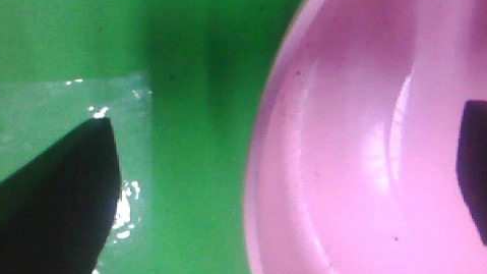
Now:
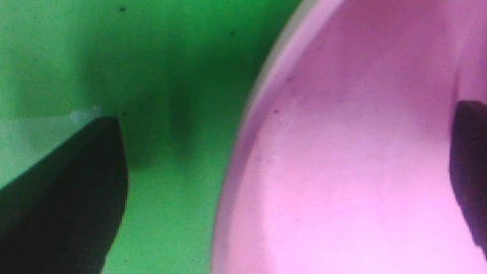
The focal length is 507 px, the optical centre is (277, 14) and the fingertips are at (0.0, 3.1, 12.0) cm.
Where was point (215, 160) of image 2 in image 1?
[245, 118]
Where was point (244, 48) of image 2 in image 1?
[271, 20]
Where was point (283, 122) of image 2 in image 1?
[304, 83]
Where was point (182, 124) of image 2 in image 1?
[218, 86]
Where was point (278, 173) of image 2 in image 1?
[299, 128]
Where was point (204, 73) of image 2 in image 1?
[238, 42]
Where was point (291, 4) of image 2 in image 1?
out of view
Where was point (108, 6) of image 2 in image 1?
out of view
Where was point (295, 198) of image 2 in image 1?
[314, 152]
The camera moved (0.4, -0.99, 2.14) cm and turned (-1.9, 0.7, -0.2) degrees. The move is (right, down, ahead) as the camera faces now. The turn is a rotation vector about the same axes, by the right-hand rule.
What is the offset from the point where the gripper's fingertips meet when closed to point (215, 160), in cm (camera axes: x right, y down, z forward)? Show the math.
In image 1: (245, 118)
Lens distortion: small
With the camera's turn undone = (245, 118) rotated by (1.9, -0.7, 0.2) degrees = (239, 101)
Disparity in y = 101 - 160 = -59 px
Pixels from centre = 101 - 14 = 87 px
Depth = (focal length * move down - pixels from centre * move ahead) / disparity = (507 * (-0.99) - 87 * 2.14) / (-59) = (-501.93 - 186.18) / (-59) = -688.11 / (-59) = 11.7 cm
Right of the camera = (x - centre x) * depth / focal length = (215 - 277) * 11.7 / 507 = -1.4 cm
Down from the camera = (y - centre y) * depth / focal length = (160 - 14) * 11.7 / 507 = 3.4 cm
From the fingertips = (right, down, depth) - fingertips = (-1.4, 3.4, 11.7) - (0.0, 3.1, 12.0) = (-1.4, 0.3, -0.3) cm
Would the fingertips close on that exact spot? yes
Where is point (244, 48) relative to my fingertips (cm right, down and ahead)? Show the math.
In image 1: (271, 20)
Lens distortion: small
With the camera's turn undone = (271, 20) rotated by (1.9, -0.7, 0.2) degrees = (265, 3)
Disparity in y = 3 - 48 = -45 px
Pixels from centre = 3 - 14 = -11 px
Depth = (focal length * move down - pixels from centre * move ahead) / disparity = (507 * (-0.99) - (-11) * 2.14) / (-45) = (-501.93 - (-23.54)) / (-45) = -478.39 / (-45) = 10.6 cm
Right of the camera = (x - centre x) * depth / focal length = (244 - 277) * 10.6 / 507 = -0.7 cm
Down from the camera = (y - centre y) * depth / focal length = (48 - 14) * 10.6 / 507 = 0.7 cm
From the fingertips = (right, down, depth) - fingertips = (-0.7, 0.7, 10.6) - (0.0, 3.1, 12.0) = (-0.7, -2.4, -1.4) cm
Would the fingertips close on that exact spot? no
